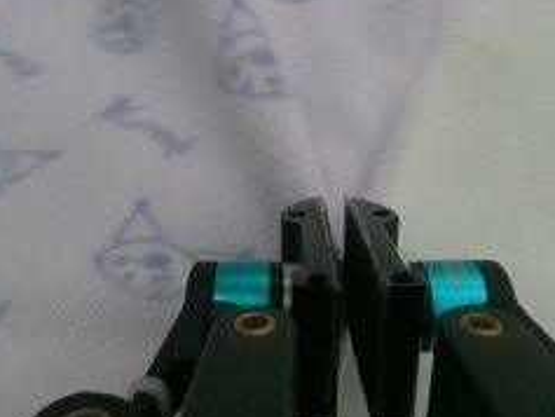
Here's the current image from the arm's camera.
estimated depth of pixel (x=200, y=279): 8 cm
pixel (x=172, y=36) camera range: 15 cm
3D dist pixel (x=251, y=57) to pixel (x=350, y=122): 4 cm
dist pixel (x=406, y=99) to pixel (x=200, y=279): 9 cm
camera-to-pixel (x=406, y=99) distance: 14 cm
